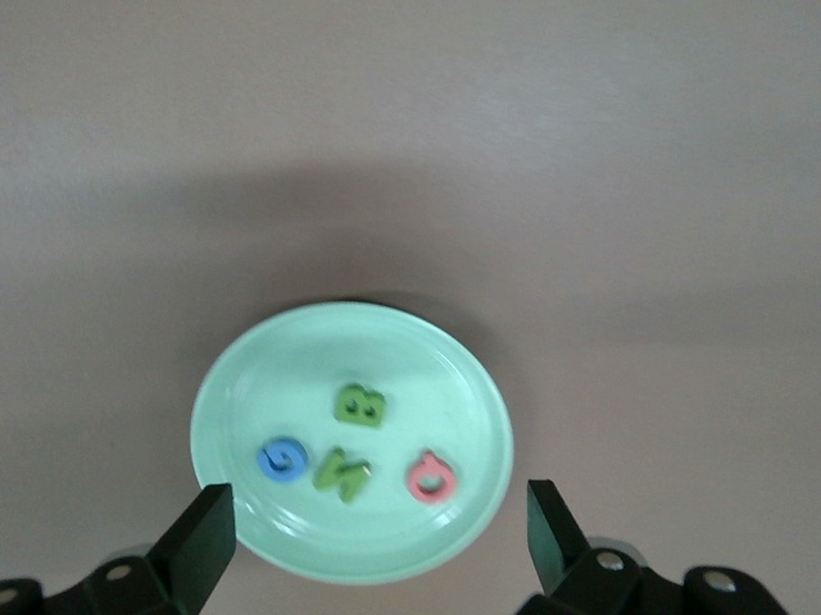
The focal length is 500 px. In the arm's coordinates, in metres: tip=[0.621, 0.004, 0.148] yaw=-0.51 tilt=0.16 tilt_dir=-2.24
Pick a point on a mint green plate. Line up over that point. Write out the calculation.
Mint green plate: at (272, 387)
Where the gripper would land: (399, 340)
Offset right in the image ≈ -0.082 m
Offset up in the image ≈ -0.032 m
Image right, in the arm's axes = (cos(yaw), sin(yaw)) = (cos(-0.51), sin(-0.51)) = (0.873, -0.488)
Image up, in the arm's axes = (-sin(yaw), cos(yaw)) = (0.488, 0.873)
Move = offset right × image right + offset up × image up = -0.082 × (0.873, -0.488) + (-0.032) × (0.488, 0.873) = (-0.087, 0.012) m
New position = tip + move = (0.621, 0.004) + (-0.087, 0.012) = (0.534, 0.016) m
Length of the move = √((-0.087)² + 0.012²) = 0.088 m
Already lined up (within 0.02 m)? 0.088 ≥ 0.02, so no
